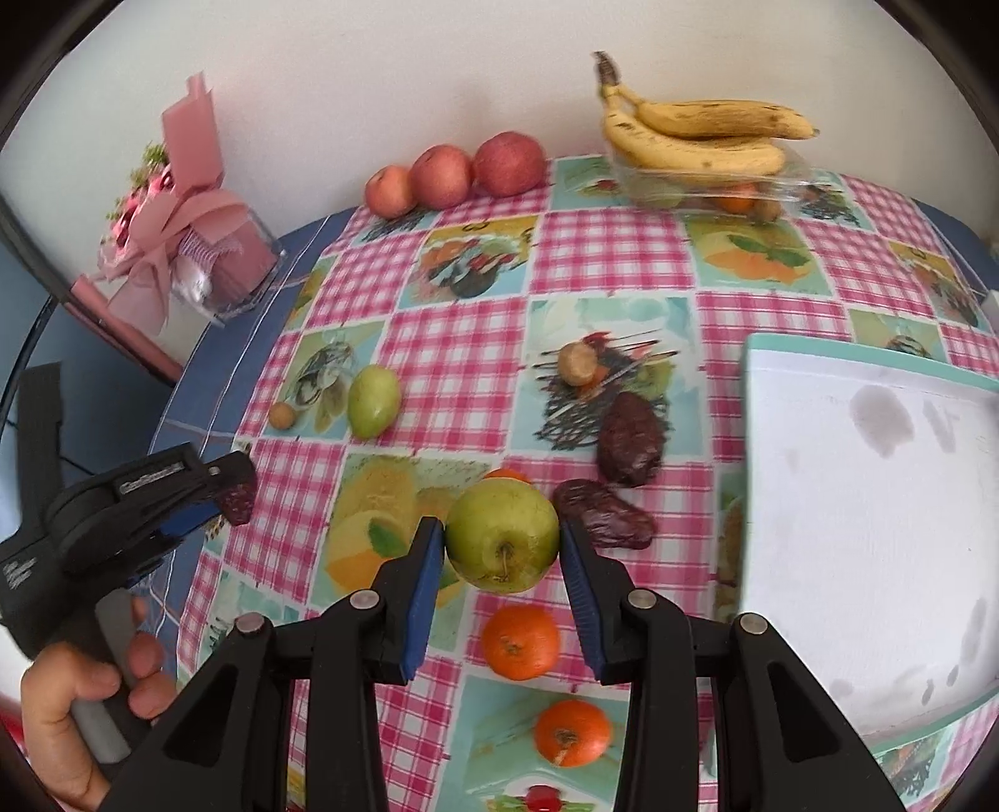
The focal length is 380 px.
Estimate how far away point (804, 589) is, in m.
0.137
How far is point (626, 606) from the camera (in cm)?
7.5
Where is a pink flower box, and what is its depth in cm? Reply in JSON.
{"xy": [193, 249], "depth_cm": 31.1}
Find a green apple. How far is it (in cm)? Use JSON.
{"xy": [502, 538], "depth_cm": 10.9}
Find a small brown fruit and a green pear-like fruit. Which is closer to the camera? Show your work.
Small brown fruit: at (282, 414), depth ~ 29.1 cm
Green pear-like fruit: at (372, 400), depth ~ 24.2 cm
Depths: 24.2 < 29.1
Closer: green pear-like fruit
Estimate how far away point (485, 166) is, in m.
0.325
